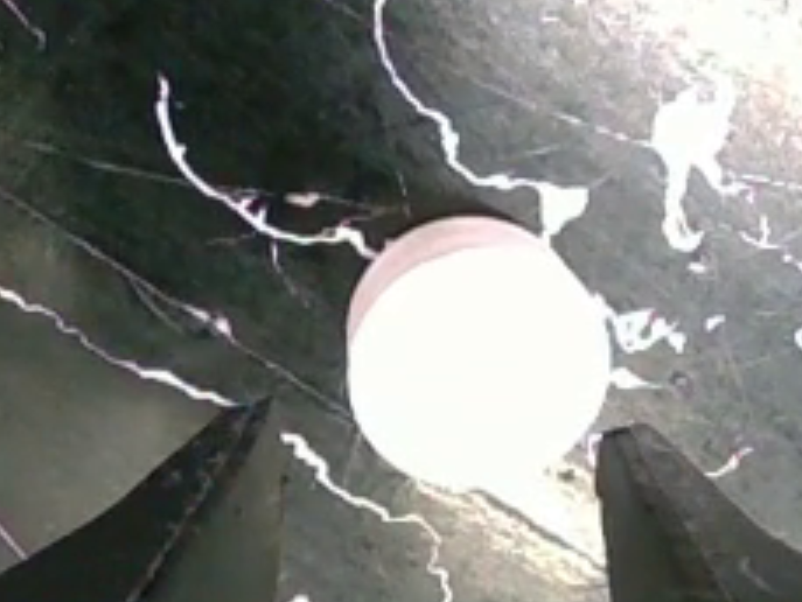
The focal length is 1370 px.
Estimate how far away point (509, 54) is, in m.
0.16
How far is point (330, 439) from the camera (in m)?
0.18
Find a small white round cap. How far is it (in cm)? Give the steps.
Pixel: (474, 334)
Endpoints: (479, 218), (479, 488)
Size in pixels = 488 − 218 = 270 px
Actual size ≈ 3.3 cm
Depth = focal length × actual size / size in pixels = 1370 × 3.3 / 270 = 16.7 cm
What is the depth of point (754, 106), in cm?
17.0
